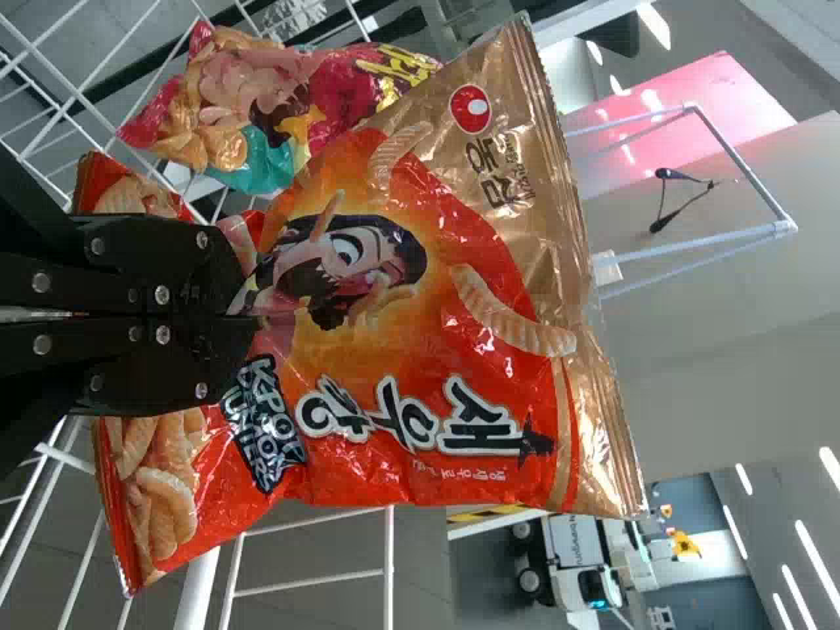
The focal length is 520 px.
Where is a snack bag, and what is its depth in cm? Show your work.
Location: (255, 105)
Edge pixels: (266, 193), (285, 48)
Apparent size = sqrt((285 - 266)^2 + (193 - 48)^2) = 146 px
True size ≈ 8.4 cm
Distance from the camera = focal length * true size / apparent size = 520 * 8.4 / 146 = 29.9 cm
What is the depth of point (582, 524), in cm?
376.8
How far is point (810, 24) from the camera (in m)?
0.284
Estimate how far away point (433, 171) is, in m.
0.160
